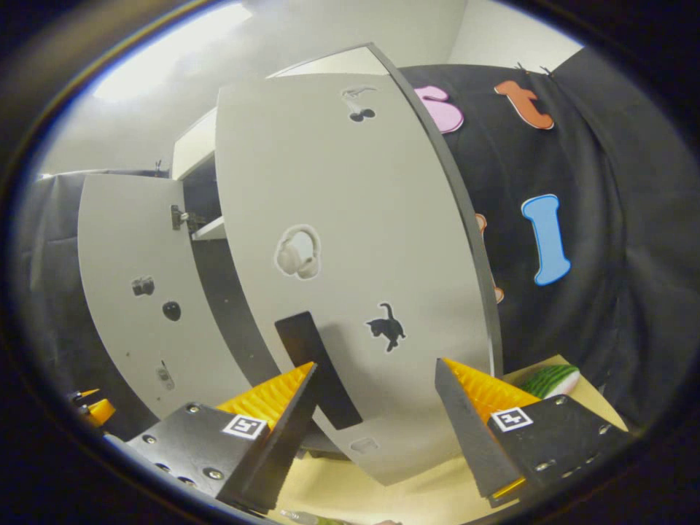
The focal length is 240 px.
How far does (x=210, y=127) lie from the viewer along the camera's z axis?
35.9 cm

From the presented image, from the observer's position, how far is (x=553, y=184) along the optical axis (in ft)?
1.635

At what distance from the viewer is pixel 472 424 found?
0.069 meters

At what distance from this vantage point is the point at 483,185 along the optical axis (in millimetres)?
564

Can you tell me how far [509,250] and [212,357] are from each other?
2.666 ft

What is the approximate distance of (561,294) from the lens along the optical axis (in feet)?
1.810

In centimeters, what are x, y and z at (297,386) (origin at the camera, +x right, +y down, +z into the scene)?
(-3.2, 8.1, 11.7)

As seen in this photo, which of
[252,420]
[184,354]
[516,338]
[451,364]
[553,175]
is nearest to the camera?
[252,420]

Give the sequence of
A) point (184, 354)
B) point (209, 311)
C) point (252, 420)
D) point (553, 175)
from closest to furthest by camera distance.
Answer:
point (252, 420), point (184, 354), point (209, 311), point (553, 175)

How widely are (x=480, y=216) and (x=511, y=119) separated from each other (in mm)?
427

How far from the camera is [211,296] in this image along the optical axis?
42.0 centimetres

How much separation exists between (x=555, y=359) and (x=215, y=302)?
113.1cm

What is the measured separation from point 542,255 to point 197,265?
0.928 metres

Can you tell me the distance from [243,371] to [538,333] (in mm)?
913

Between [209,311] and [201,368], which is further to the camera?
[209,311]

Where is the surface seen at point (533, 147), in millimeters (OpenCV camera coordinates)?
(574, -431, 491)

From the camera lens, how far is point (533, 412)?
0.055m

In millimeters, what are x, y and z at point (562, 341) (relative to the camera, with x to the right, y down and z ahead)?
(801, 342, 565)

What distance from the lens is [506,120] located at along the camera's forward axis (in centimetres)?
49.6

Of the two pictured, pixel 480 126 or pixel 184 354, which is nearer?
pixel 184 354

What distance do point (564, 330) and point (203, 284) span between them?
112.5cm

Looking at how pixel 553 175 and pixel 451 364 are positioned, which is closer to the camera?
pixel 451 364

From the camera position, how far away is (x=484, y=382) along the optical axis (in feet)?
0.320
